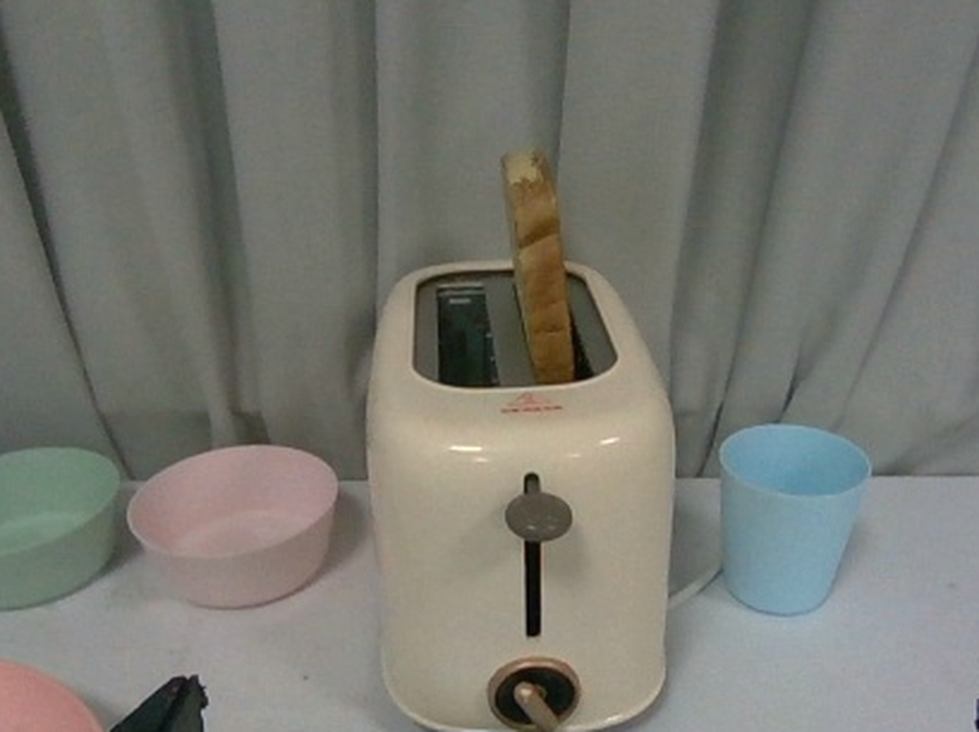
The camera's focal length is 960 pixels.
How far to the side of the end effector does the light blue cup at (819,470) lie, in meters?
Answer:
0.175 right
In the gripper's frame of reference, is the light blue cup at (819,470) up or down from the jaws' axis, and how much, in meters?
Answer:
0.187 down
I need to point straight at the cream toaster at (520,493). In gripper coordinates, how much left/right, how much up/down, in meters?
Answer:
0.007 right and 0.118 down
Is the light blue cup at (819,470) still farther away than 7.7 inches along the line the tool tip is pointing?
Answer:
Yes.
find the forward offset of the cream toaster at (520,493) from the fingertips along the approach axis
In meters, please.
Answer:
0.229
